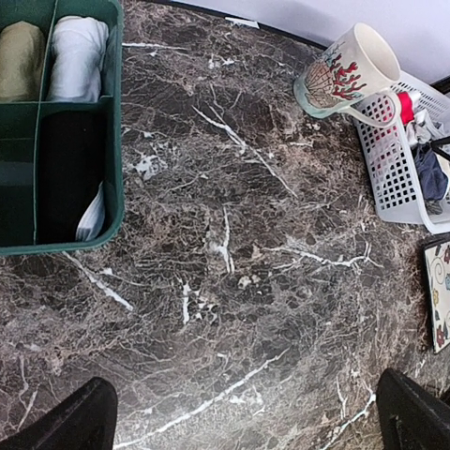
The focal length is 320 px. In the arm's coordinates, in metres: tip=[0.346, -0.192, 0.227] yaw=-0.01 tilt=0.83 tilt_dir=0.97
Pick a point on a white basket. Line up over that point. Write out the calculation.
White basket: at (389, 158)
Spot straight below the gripper: (123, 334)
Offset right in the picture ≈ 0.334 m
Offset up in the picture ≈ 0.225 m
Picture right, in the arm's axes = (cos(yaw), sin(yaw)) = (cos(-0.01), sin(-0.01)) = (1.000, -0.010)
Picture up, in the arm's axes = (-sin(yaw), cos(yaw)) = (0.010, 1.000)
Move = offset right × picture right + offset up × picture up = 0.334 × (1.000, -0.010) + 0.225 × (0.010, 1.000) = (0.336, 0.222) m
New position = tip + move = (0.346, -0.192) + (0.336, 0.222) = (0.682, 0.030) m
Distance to move = √(0.336² + 0.222²) = 0.403 m
Lined up before moving (within 0.02 m)? 0.403 ≥ 0.02, so no
